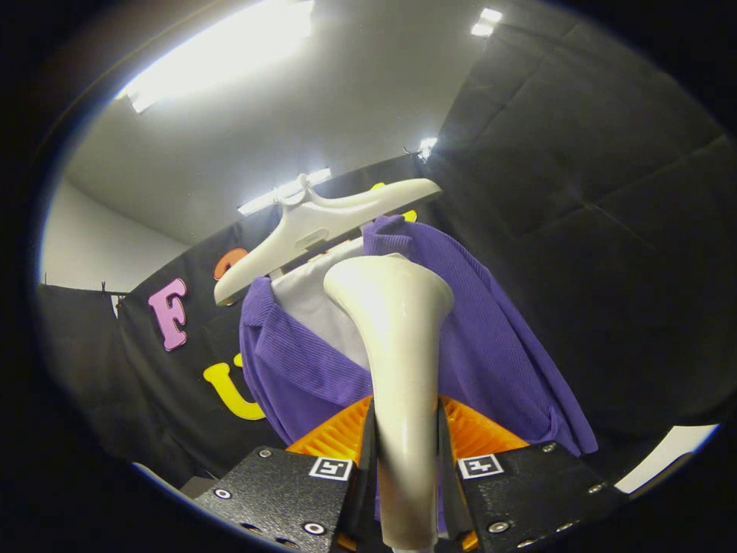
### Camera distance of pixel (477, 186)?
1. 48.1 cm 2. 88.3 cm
2. 88.3 cm

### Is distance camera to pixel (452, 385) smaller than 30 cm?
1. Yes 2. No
1. Yes

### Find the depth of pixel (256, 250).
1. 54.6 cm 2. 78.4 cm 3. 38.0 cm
3. 38.0 cm

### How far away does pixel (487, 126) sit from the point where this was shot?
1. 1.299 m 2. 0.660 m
2. 0.660 m

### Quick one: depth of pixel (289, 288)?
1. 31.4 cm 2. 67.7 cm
1. 31.4 cm

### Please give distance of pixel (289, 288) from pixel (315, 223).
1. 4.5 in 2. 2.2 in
1. 4.5 in

